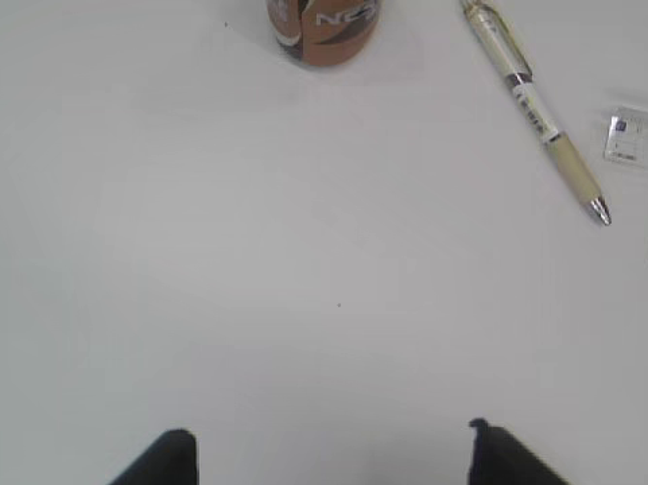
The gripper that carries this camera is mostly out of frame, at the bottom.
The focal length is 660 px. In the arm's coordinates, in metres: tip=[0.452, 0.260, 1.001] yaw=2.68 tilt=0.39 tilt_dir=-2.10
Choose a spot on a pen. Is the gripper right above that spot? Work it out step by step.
Pen: pixel (489, 27)
Going straight down, the gripper lands at: (315, 371)
Error right in the image: about 0.089 m
Error up in the image: about 0.184 m
Image right, in the arm's axes = (cos(yaw), sin(yaw)) = (cos(2.68), sin(2.68)) = (-0.895, 0.445)
Image up, in the arm's axes = (-sin(yaw), cos(yaw)) = (-0.445, -0.895)
Move = error right * image right + error up * image up = 0.089 * (-0.895, 0.445) + 0.184 * (-0.445, -0.895) = (-0.162, -0.125) m
Target = tip + move = (0.452, 0.260) + (-0.162, -0.125) = (0.290, 0.135) m
Length of the move = sqrt((-0.162)^2 + (-0.125)^2) = 0.205 m
Lined up (within 0.02 m)? 0.205 >= 0.02, so no
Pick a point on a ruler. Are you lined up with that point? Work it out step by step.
Ruler: pixel (645, 140)
Going straight down, the gripper lands at: (315, 371)
Error right in the image: about 0.177 m
Error up in the image: about 0.127 m
Image right, in the arm's axes = (cos(yaw), sin(yaw)) = (cos(2.68), sin(2.68)) = (-0.895, 0.445)
Image up, in the arm's axes = (-sin(yaw), cos(yaw)) = (-0.445, -0.895)
Move = error right * image right + error up * image up = 0.177 * (-0.895, 0.445) + 0.127 * (-0.445, -0.895) = (-0.215, -0.035) m
Target = tip + move = (0.452, 0.260) + (-0.215, -0.035) = (0.237, 0.225) m
Length of the move = sqrt((-0.215)^2 + (-0.035)^2) = 0.218 m
Lined up (within 0.02 m)? 0.218 >= 0.02, so no
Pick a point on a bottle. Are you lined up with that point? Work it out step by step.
Bottle: pixel (322, 33)
Going straight down, the gripper lands at: (315, 371)
Error right in the image: about 0.000 m
Error up in the image: about 0.162 m
Image right, in the arm's axes = (cos(yaw), sin(yaw)) = (cos(2.68), sin(2.68)) = (-0.895, 0.445)
Image up, in the arm's axes = (-sin(yaw), cos(yaw)) = (-0.445, -0.895)
Move = error right * image right + error up * image up = 0.000 * (-0.895, 0.445) + 0.162 * (-0.445, -0.895) = (-0.072, -0.145) m
Target = tip + move = (0.452, 0.260) + (-0.072, -0.145) = (0.380, 0.115) m
Length of the move = sqrt((-0.072)^2 + (-0.145)^2) = 0.162 m
Lined up (within 0.02 m)? 0.162 >= 0.02, so no
